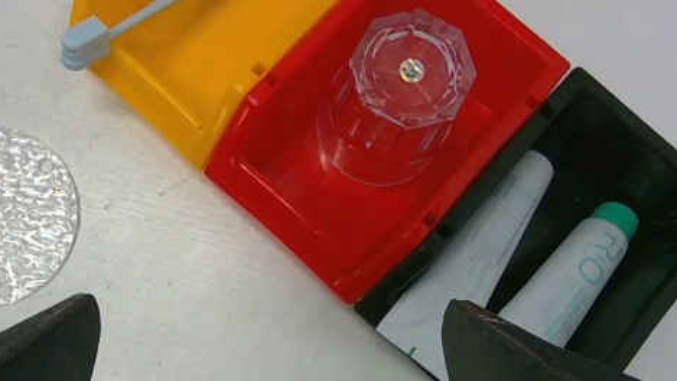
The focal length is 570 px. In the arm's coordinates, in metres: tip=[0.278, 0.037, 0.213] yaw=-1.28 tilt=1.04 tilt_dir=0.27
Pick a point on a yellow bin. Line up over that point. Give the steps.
Yellow bin: at (146, 98)
Where the gripper would land: (264, 326)
Offset right in the image ≈ -0.073 m
Offset up in the image ≈ 0.137 m
Image right, in the arm's axes = (cos(yaw), sin(yaw)) = (cos(-1.28), sin(-1.28)) = (0.287, -0.958)
Image up, in the arm's axes = (-sin(yaw), cos(yaw)) = (0.958, 0.287)
Move = offset right × image right + offset up × image up = -0.073 × (0.287, -0.958) + 0.137 × (0.958, 0.287) = (0.110, 0.109) m
Goal = tip + move = (0.278, 0.037) + (0.110, 0.109) = (0.388, 0.146) m
Distance to move = √(0.110² + 0.109²) = 0.155 m
Lined up before the move (within 0.02 m)? 0.155 ≥ 0.02, so no
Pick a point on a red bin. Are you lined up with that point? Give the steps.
Red bin: at (290, 214)
Where the gripper would land: (264, 326)
Offset right in the image ≈ 0.015 m
Offset up in the image ≈ 0.063 m
Image right, in the arm's axes = (cos(yaw), sin(yaw)) = (cos(-1.28), sin(-1.28)) = (0.287, -0.958)
Image up, in the arm's axes = (-sin(yaw), cos(yaw)) = (0.958, 0.287)
Move = offset right × image right + offset up × image up = 0.015 × (0.287, -0.958) + 0.063 × (0.958, 0.287) = (0.065, 0.004) m
Goal = tip + move = (0.278, 0.037) + (0.065, 0.004) = (0.343, 0.041) m
Distance to move = √(0.065² + 0.004²) = 0.065 m
Lined up (within 0.02 m)? 0.065 ≥ 0.02, so no
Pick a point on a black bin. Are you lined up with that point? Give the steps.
Black bin: at (673, 207)
Where the gripper would land: (264, 326)
Offset right in the image ≈ 0.240 m
Offset up in the image ≈ 0.068 m
Image right, in the arm's axes = (cos(yaw), sin(yaw)) = (cos(-1.28), sin(-1.28)) = (0.287, -0.958)
Image up, in the arm's axes = (-sin(yaw), cos(yaw)) = (0.958, 0.287)
Move = offset right × image right + offset up × image up = 0.240 × (0.287, -0.958) + 0.068 × (0.958, 0.287) = (0.134, -0.210) m
Goal = tip + move = (0.278, 0.037) + (0.134, -0.210) = (0.412, -0.173) m
Distance to move = √(0.134² + (-0.210)²) = 0.249 m
Lined up (within 0.02 m)? 0.249 ≥ 0.02, so no
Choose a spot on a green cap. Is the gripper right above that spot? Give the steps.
Green cap: at (617, 217)
Where the gripper would land: (264, 326)
Offset right in the image ≈ 0.218 m
Offset up in the image ≈ 0.066 m
Image right, in the arm's axes = (cos(yaw), sin(yaw)) = (cos(-1.28), sin(-1.28)) = (0.287, -0.958)
Image up, in the arm's axes = (-sin(yaw), cos(yaw)) = (0.958, 0.287)
Move = offset right × image right + offset up × image up = 0.218 × (0.287, -0.958) + 0.066 × (0.958, 0.287) = (0.126, -0.190) m
Goal = tip + move = (0.278, 0.037) + (0.126, -0.190) = (0.404, -0.153) m
Distance to move = √(0.126² + (-0.190)²) = 0.228 m
Lined up (within 0.02 m)? 0.228 ≥ 0.02, so no
